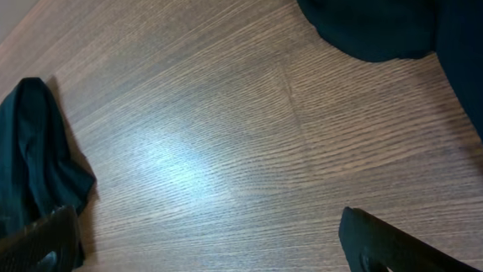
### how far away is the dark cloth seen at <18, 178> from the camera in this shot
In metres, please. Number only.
0.361

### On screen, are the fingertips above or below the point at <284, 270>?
above

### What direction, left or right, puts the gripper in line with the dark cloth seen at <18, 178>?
left

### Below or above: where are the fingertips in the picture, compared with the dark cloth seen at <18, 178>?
below

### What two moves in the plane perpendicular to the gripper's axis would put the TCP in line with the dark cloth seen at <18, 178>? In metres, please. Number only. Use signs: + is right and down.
[-0.264, 0.151]

